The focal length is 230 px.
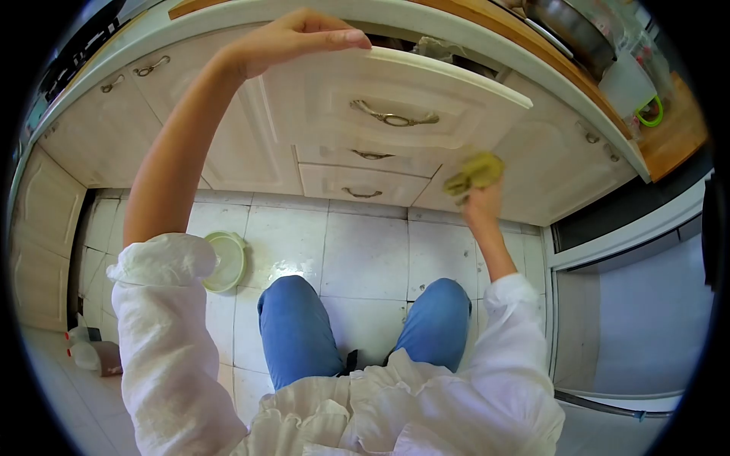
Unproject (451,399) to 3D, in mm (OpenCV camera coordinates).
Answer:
(101, 193, 204)

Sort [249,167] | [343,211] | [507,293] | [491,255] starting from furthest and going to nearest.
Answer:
[343,211]
[249,167]
[491,255]
[507,293]

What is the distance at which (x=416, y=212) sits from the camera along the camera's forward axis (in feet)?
2.905

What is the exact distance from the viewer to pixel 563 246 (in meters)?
0.876

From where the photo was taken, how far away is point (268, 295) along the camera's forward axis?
18.42 inches

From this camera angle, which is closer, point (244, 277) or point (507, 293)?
point (507, 293)

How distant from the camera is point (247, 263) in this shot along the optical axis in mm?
719

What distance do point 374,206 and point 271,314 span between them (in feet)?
1.814

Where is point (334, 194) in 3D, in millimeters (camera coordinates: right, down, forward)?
(-92, -118, 718)

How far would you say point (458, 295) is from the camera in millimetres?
508

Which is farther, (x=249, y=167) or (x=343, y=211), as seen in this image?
(x=343, y=211)

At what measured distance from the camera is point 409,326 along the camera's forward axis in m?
0.522

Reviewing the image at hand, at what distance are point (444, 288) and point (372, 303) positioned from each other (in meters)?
0.310

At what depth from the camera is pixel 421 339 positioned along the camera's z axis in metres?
0.467

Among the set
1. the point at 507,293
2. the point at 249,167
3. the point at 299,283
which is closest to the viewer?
the point at 507,293

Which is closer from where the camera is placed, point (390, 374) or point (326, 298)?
point (390, 374)

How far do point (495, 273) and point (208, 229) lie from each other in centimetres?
90.8

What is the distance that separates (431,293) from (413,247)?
0.320 metres

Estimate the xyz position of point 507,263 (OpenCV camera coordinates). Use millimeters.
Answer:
(267, 57, 370)

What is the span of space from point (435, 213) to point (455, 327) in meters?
0.504

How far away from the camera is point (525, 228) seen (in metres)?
0.941

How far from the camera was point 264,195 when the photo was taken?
82.2 centimetres

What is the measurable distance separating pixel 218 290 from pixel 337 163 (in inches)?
22.38
